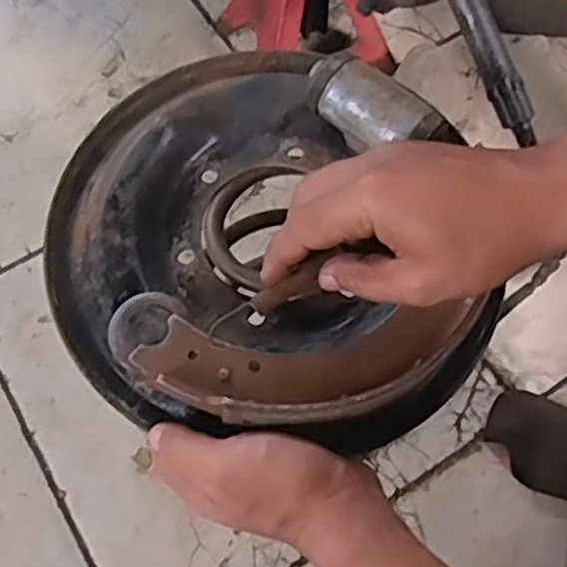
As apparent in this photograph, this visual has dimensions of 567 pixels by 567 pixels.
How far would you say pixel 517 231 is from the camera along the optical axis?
0.307 m

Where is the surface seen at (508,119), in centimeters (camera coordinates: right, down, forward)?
(18.1, -13.2, 58.8)

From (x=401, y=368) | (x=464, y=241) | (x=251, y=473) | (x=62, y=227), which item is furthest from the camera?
(x=62, y=227)

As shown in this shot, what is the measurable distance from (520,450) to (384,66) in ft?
1.502

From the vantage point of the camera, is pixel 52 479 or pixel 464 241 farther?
pixel 52 479

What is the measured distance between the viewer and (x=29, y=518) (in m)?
0.660

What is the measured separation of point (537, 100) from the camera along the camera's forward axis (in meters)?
0.861

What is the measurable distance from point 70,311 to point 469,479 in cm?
41.6

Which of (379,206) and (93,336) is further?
(93,336)

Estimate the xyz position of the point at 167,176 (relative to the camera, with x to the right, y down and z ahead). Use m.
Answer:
(-0.072, -0.066, 0.452)

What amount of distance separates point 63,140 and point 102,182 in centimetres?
43.0

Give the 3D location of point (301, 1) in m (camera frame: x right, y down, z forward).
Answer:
(0.019, -0.298, 0.769)

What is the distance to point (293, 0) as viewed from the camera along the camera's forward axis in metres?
0.769

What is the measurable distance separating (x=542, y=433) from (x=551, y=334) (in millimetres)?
108

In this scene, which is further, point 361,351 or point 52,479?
point 52,479

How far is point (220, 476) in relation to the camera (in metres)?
0.351

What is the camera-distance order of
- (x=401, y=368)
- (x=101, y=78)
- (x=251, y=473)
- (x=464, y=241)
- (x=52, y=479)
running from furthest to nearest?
(x=101, y=78) > (x=52, y=479) > (x=401, y=368) > (x=251, y=473) > (x=464, y=241)

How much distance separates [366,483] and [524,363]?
420 mm

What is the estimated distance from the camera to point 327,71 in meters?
0.441

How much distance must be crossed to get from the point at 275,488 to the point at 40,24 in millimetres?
758

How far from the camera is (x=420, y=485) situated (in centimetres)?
67.6

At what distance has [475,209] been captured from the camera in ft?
1.014

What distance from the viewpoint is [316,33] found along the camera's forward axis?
2.899ft
